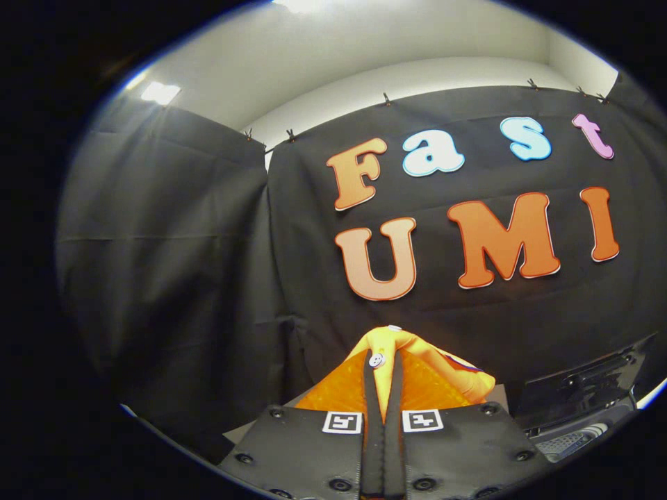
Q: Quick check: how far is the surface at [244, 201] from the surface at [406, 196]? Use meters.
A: roughly 0.706 m
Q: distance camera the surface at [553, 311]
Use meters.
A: roughly 0.440 m
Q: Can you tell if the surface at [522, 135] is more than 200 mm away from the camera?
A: yep
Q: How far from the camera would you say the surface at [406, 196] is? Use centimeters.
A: roughly 76.2 cm
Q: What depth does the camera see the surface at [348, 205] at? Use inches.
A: roughly 34.9 in
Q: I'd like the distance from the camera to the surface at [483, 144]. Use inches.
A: roughly 23.9 in
